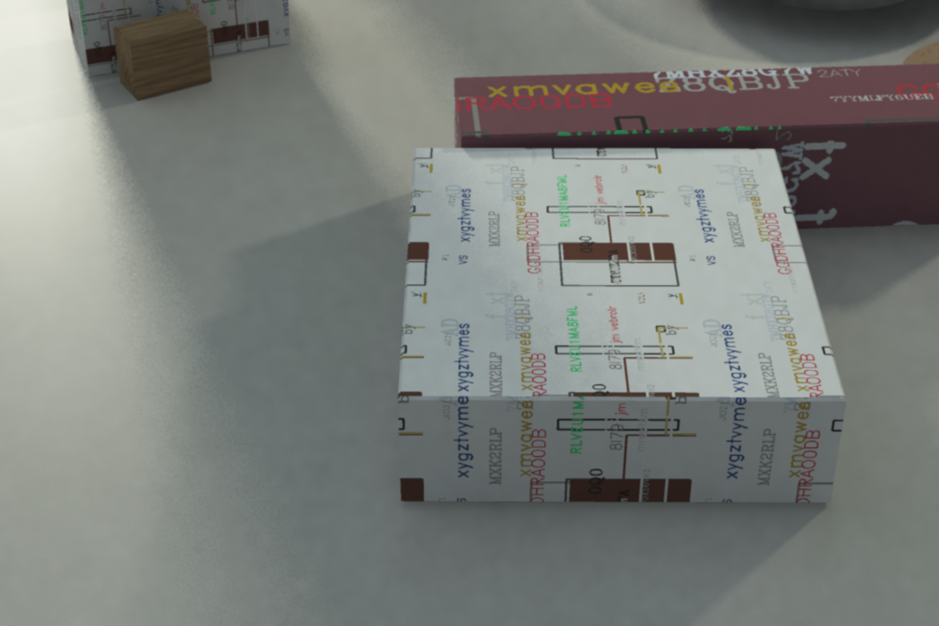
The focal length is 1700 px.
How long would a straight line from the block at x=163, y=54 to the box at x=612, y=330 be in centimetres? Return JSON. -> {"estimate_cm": 28.1}
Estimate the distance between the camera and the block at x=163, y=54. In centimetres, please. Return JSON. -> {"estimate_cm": 70.1}
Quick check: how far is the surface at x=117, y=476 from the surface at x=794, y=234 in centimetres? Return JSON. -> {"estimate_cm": 22.6}
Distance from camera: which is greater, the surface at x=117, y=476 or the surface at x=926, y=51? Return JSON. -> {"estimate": "surface at x=926, y=51"}
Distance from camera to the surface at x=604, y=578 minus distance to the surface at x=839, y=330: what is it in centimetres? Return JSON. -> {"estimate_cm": -9.7}
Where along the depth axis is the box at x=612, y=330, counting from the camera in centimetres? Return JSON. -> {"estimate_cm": 50.5}
